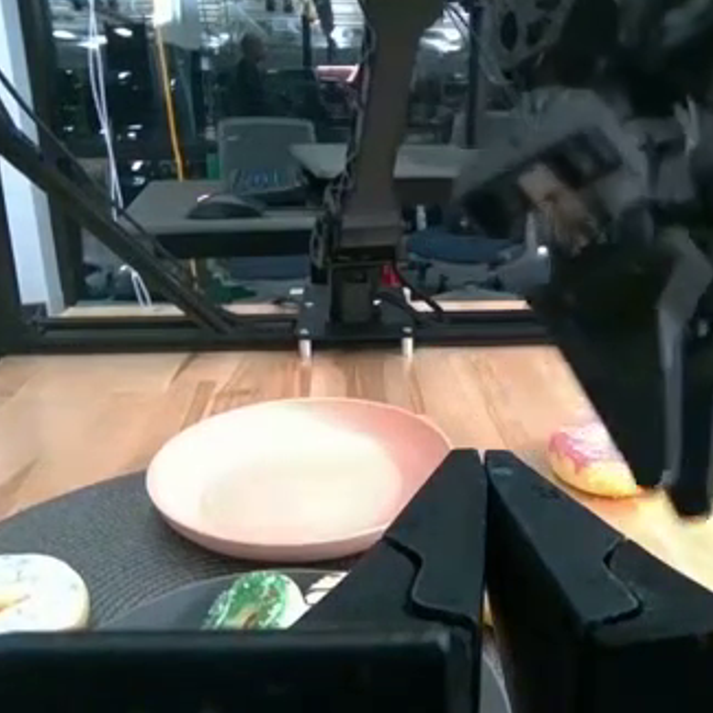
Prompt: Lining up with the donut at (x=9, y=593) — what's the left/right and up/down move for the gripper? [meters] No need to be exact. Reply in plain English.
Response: 0.20m to the left and 0.17m down in the gripper's own frame.

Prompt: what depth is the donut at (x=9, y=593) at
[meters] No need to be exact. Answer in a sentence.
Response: It's roughly 0.33m from the lens.

